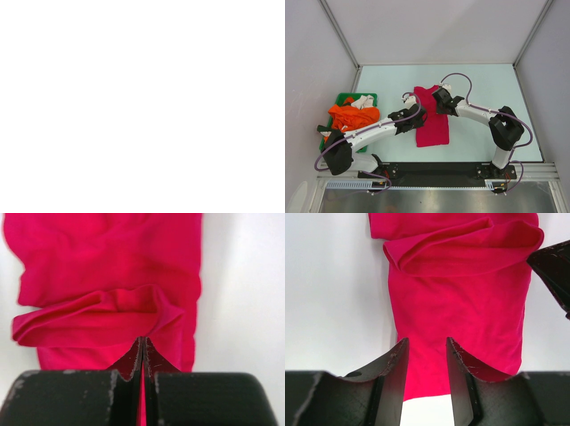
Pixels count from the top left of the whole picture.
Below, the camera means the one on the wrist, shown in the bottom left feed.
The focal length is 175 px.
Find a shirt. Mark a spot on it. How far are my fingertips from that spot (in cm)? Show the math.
Where the fingertips would meet: at (143, 340), depth ≈ 14.9 cm
Shirt: at (111, 266), depth ≈ 19.0 cm
Ahead = object depth - fingertip depth = 19.0 - 14.9 = 4.1 cm
Right of the fingertips ≈ -3.5 cm
Down from the fingertips ≈ -7.6 cm
Distance = √(ahead² + right² + down²) = √(4.1² + (-3.5)² + (-7.6)²) = 9.3 cm
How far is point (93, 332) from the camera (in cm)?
19.5
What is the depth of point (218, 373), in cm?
3.4
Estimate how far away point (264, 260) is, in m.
0.17
